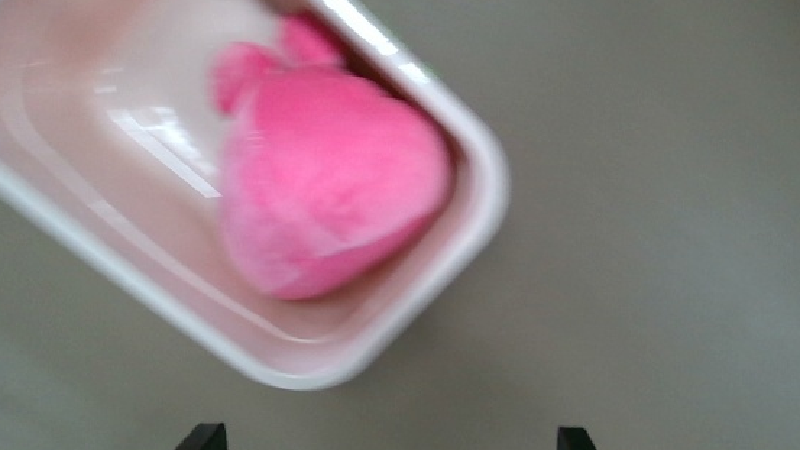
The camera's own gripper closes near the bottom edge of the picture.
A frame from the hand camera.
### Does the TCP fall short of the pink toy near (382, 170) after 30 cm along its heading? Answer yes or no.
no

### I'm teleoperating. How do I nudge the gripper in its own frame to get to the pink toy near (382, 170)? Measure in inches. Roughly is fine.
1 in left; 3 in up; 9 in forward

